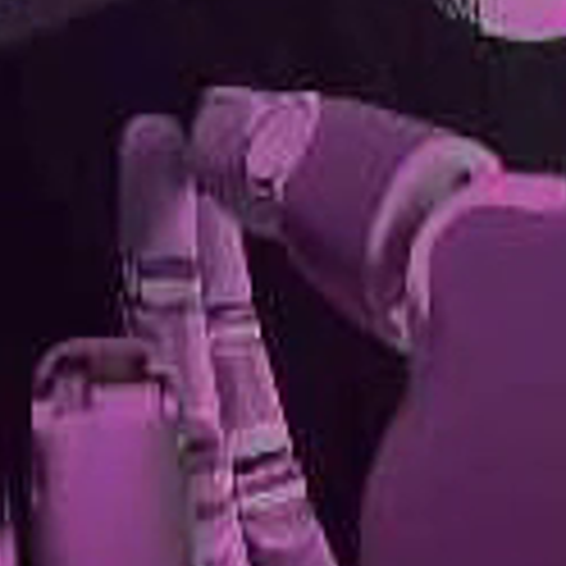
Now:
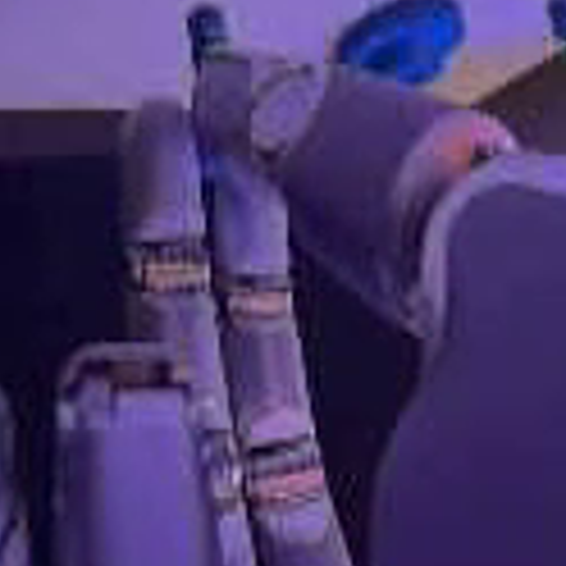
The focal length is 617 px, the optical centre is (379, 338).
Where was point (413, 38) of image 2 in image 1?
out of view
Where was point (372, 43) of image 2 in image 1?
out of view
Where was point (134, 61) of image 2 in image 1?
out of view
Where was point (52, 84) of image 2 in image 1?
out of view
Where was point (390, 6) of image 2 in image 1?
out of view
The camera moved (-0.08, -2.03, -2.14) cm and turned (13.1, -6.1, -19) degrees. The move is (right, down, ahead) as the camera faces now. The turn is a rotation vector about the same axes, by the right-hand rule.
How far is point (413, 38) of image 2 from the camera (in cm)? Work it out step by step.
Same point in image 1: out of view, so can't triangulate
Depth ≈ 25.0 cm
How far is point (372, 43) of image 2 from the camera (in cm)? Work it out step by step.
Same point in image 1: out of view, so can't triangulate
Depth ≈ 24.8 cm
